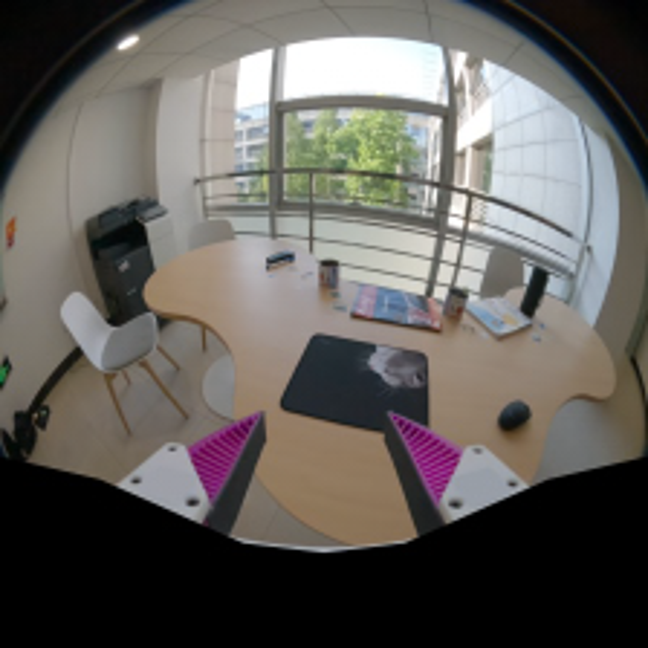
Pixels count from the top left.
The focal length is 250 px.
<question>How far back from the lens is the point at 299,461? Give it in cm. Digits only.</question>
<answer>38.1</answer>
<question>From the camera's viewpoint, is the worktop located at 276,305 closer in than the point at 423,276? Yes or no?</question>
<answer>yes</answer>
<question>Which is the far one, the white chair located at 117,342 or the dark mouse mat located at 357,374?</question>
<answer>white chair</answer>
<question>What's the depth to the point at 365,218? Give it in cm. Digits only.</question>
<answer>200.0</answer>
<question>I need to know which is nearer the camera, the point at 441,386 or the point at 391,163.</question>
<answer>point at 441,386</answer>
